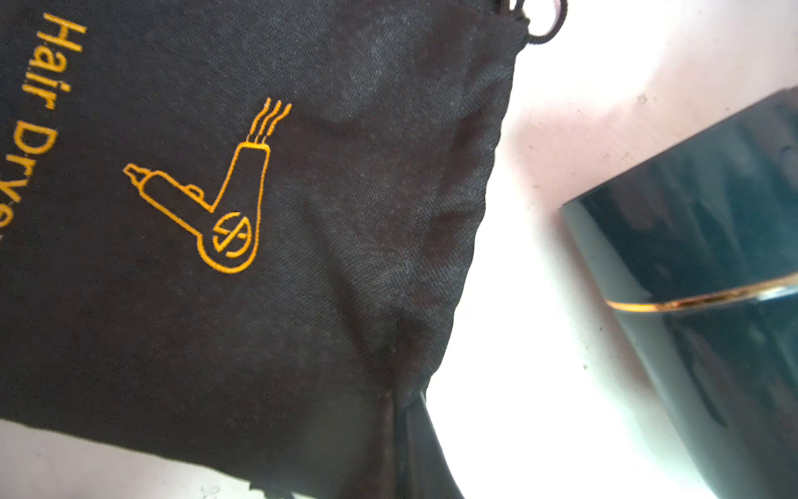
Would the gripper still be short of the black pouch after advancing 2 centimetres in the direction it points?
Yes.
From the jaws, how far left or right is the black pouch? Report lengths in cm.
Left: 7 centimetres.
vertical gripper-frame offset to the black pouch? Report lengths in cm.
Up: 6 centimetres.
